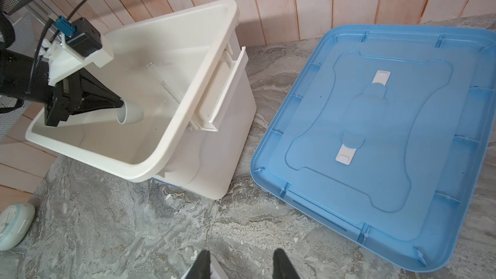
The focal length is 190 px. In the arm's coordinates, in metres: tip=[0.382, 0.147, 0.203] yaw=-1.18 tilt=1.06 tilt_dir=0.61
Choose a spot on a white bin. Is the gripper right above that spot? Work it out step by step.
White bin: at (187, 41)
Spot straight below the gripper: (294, 269)
Gap right in the picture ≈ -0.106 m
Gap up in the picture ≈ 0.307 m
Picture right, in the arm's axes = (cos(yaw), sin(yaw)) = (cos(-1.18), sin(-1.18)) = (0.381, -0.925)
Picture up, in the arm's axes = (-sin(yaw), cos(yaw)) = (0.925, 0.381)
Move = gap right * picture right + gap up * picture up = -0.106 * (0.381, -0.925) + 0.307 * (0.925, 0.381) = (0.244, 0.215) m
Target = tip + move = (0.382, 0.147) + (0.244, 0.215) = (0.626, 0.362) m
Distance to move = sqrt(0.244^2 + 0.215^2) = 0.325 m
Lined up (within 0.02 m)? 0.325 >= 0.02, so no
